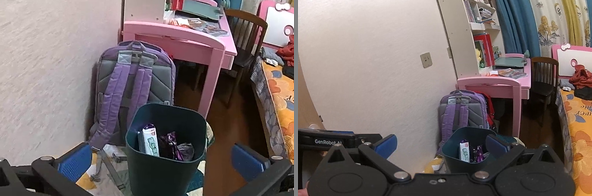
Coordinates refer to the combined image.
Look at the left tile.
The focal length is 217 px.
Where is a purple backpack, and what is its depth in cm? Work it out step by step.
Position in the image: (129, 85)
Endpoints: (95, 92), (172, 100)
Apparent size = sqrt((172 - 95)^2 + (100 - 92)^2) = 77 px
True size ≈ 30.0 cm
Depth = focal length * true size / apparent size = 217 * 30.0 / 77 = 84.5 cm
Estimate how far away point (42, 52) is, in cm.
49.3
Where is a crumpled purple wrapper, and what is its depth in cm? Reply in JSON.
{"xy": [174, 146], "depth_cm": 65.5}
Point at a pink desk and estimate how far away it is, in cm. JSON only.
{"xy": [193, 39], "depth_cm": 94.4}
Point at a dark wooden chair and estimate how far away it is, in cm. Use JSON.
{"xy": [247, 36], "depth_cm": 184.9}
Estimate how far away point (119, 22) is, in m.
0.982
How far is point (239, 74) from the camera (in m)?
1.612
